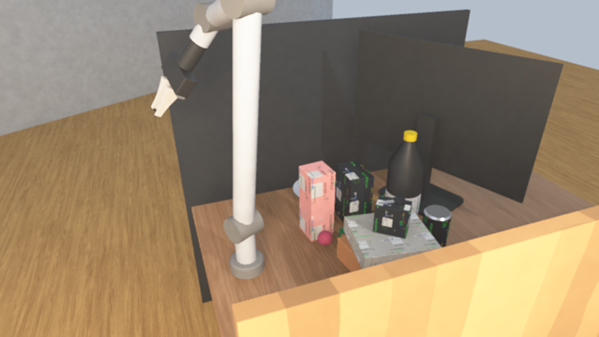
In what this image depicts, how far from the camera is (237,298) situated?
37.11 inches

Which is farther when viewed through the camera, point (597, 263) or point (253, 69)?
point (253, 69)

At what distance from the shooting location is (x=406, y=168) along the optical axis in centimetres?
98.0

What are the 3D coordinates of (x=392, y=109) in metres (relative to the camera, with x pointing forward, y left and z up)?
(1.273, -0.285, 0.180)

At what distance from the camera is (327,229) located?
3.686ft

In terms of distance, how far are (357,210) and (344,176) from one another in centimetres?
10.3

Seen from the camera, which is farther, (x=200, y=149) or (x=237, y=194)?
(x=200, y=149)

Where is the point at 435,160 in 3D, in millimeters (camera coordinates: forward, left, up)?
(1212, -398, 24)

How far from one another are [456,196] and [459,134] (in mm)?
249

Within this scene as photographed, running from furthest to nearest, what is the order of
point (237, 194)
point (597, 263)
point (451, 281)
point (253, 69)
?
point (237, 194), point (253, 69), point (597, 263), point (451, 281)

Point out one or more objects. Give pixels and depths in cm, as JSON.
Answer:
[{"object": "key", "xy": [395, 200], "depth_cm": 83.3}, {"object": "monitor", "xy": [454, 110], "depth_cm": 111.3}, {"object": "ball", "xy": [325, 238], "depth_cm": 108.0}, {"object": "box", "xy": [386, 245], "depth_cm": 82.0}]

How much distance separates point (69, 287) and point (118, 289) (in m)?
0.233

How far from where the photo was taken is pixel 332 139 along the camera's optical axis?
1.659 metres

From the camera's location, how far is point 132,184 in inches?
106.91

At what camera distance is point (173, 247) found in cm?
215.3

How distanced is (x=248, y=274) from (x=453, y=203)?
0.664m

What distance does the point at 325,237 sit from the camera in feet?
3.545

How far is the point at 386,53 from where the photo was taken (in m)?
1.221
